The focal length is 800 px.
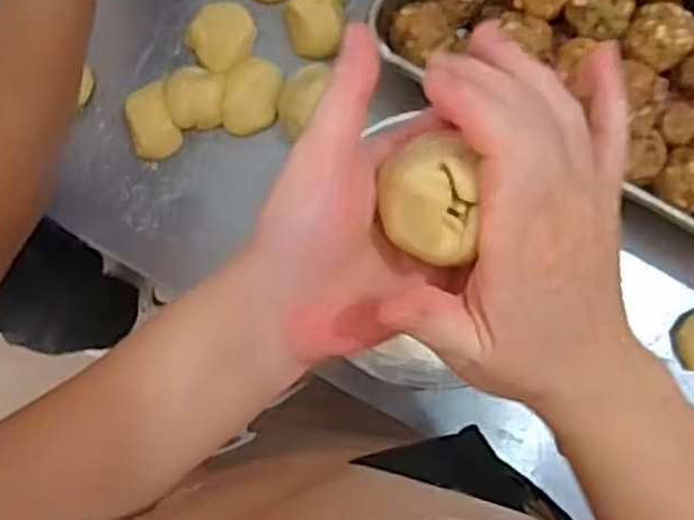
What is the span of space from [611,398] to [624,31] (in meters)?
0.310

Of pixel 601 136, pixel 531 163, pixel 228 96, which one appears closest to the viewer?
pixel 531 163

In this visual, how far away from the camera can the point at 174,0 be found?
643 millimetres

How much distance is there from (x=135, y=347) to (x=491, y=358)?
0.495 ft

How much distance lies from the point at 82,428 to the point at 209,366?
66 mm

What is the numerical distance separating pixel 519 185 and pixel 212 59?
382 millimetres

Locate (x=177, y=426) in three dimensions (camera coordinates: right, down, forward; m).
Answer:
(-0.072, 0.071, 0.329)

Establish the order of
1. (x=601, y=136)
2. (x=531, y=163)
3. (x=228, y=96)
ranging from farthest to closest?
(x=228, y=96) → (x=601, y=136) → (x=531, y=163)

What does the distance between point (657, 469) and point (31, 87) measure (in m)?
0.341

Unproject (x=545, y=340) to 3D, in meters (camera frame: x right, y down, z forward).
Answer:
(0.078, 0.032, 0.320)

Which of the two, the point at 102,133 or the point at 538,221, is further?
the point at 102,133

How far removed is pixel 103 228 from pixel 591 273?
422 mm

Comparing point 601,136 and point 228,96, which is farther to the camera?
point 228,96

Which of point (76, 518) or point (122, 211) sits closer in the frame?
point (76, 518)

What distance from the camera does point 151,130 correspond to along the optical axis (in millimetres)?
607

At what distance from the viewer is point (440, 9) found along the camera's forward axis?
58.1 centimetres

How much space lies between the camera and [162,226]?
626mm

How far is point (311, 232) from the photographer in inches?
12.52

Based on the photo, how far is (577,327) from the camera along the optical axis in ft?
1.078

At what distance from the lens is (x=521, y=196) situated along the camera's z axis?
0.301 metres

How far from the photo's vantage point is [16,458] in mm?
328

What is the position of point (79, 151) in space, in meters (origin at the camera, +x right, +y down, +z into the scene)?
(-0.214, -0.087, 0.625)

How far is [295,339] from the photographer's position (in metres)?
0.323
